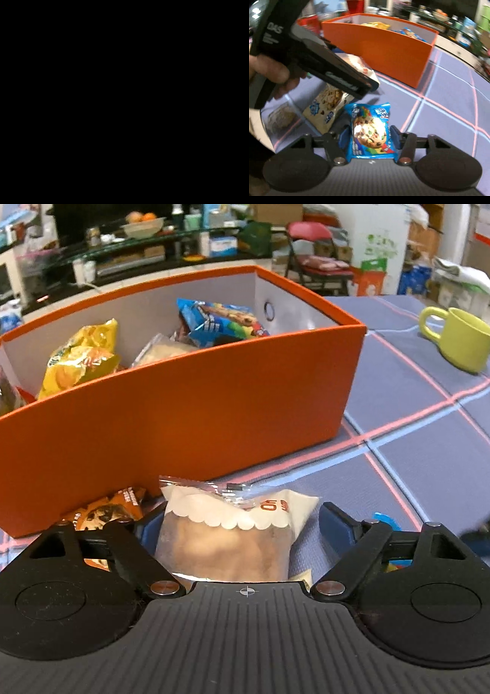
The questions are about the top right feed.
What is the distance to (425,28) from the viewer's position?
25.5 cm

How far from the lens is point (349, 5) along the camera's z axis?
1378 mm

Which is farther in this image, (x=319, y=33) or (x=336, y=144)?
(x=319, y=33)

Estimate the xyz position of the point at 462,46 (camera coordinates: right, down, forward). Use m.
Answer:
(1.113, -0.666, 0.936)

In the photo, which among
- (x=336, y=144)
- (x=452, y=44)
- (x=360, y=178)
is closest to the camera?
(x=360, y=178)

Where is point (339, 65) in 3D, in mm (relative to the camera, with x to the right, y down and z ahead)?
(-33, -34, 103)

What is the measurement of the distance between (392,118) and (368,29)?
174mm

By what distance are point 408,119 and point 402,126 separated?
0.02m

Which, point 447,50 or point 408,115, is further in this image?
point 447,50

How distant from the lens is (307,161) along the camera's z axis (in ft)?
0.16

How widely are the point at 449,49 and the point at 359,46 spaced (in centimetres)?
142.2

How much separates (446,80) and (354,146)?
0.940 ft

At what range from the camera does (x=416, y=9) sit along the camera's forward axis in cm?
112.4

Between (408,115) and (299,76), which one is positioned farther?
(408,115)

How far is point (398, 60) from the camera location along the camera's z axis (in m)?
0.21

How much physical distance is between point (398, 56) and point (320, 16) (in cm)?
47.3

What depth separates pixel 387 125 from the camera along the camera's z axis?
0.13m

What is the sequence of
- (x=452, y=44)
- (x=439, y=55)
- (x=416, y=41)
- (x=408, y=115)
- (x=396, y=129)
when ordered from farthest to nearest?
(x=452, y=44), (x=439, y=55), (x=408, y=115), (x=416, y=41), (x=396, y=129)

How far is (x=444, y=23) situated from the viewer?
96.8 centimetres

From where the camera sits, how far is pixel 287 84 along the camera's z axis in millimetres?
115

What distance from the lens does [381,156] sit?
114 millimetres

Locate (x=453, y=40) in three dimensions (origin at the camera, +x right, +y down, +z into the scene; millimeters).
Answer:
(991, -744, 980)

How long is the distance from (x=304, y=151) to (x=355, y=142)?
0.233 ft
